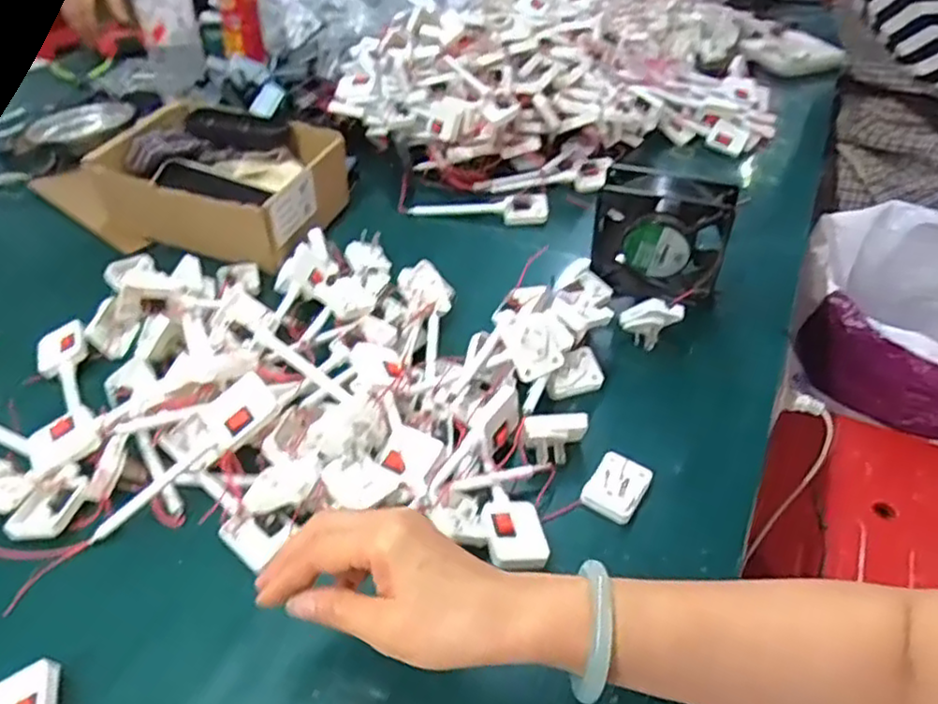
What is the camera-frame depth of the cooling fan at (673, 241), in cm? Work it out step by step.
Edge pixels: (593, 223), (726, 249)
Real size across the view ~ 12.5 cm
Size in the image = sqrt((726 - 593)**2 + (249 - 223)**2) = 136 px
Focal length ~ 690 px
Distance = focal length * real size / size in the image = 690 * 12.5 / 136 = 63.4 cm
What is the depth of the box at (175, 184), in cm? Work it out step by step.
Edge pixels: (30, 182), (330, 223)
Real size across the view ~ 32.8 cm
Size in the image = sqrt((330 - 30)**2 + (223 - 182)**2) = 303 px
Distance = focal length * real size / size in the image = 690 * 32.8 / 303 = 74.7 cm
